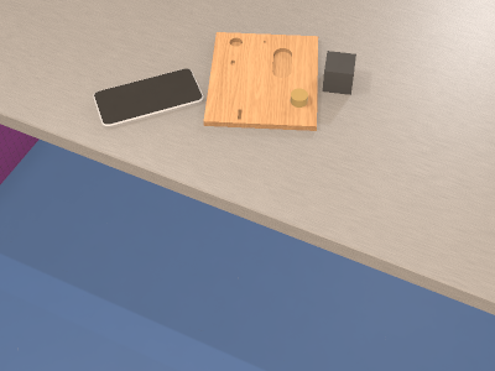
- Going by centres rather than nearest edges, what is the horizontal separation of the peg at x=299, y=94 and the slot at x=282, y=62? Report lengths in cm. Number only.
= 8.3
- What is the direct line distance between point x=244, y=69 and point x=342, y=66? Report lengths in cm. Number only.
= 14.9
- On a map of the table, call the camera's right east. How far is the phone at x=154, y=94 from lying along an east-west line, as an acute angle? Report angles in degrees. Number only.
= 20
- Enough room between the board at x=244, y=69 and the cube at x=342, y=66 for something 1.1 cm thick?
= nope
